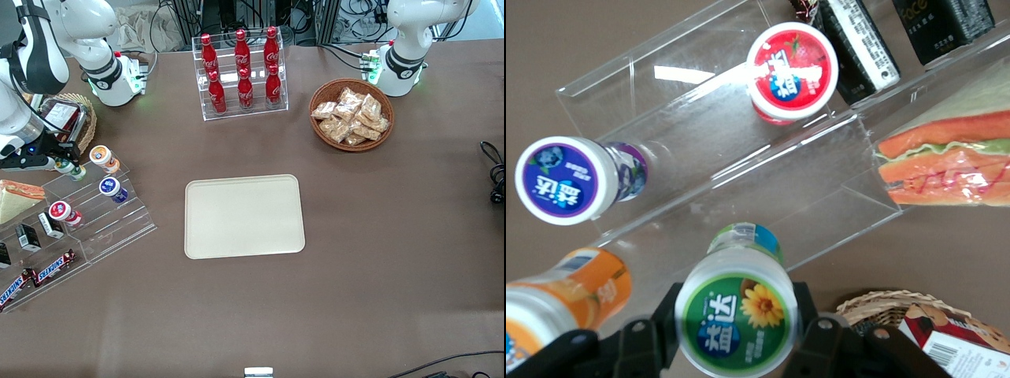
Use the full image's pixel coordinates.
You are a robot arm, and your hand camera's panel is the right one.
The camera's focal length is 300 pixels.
The z-distance from the camera to the green gum at <736, 321> is 13 centimeters.
The straight-line distance between point <951, 177> and the green gum at <736, 321> is 13 centimeters.
Measured point to point, point <751, 365> and point <701, 159> are 26 centimeters apart.
